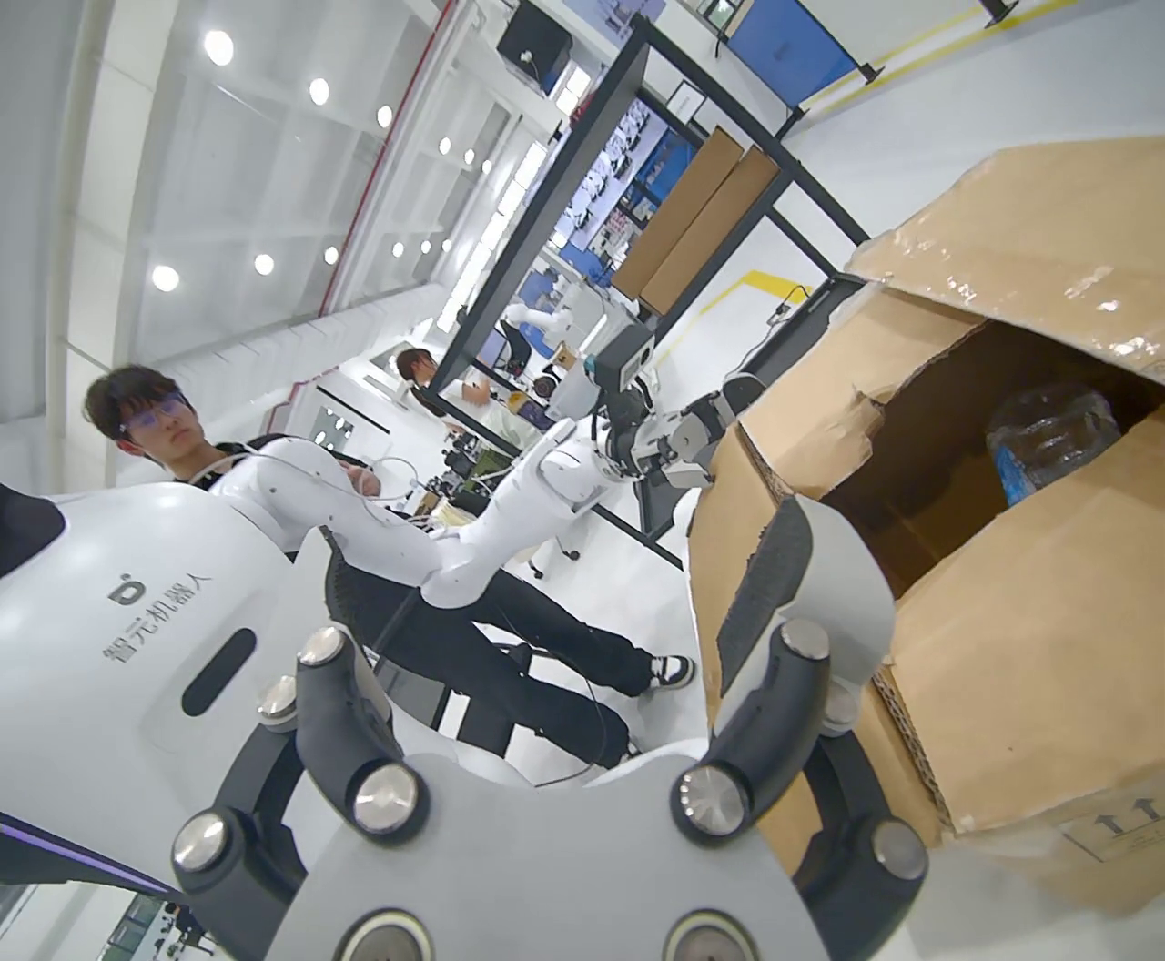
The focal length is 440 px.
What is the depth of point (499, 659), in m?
1.024
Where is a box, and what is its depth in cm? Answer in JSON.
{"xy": [714, 161], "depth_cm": 72.7}
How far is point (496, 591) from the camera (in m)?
1.063
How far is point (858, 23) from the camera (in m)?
2.322
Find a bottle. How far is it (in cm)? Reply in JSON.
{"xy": [1045, 431], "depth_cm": 25.4}
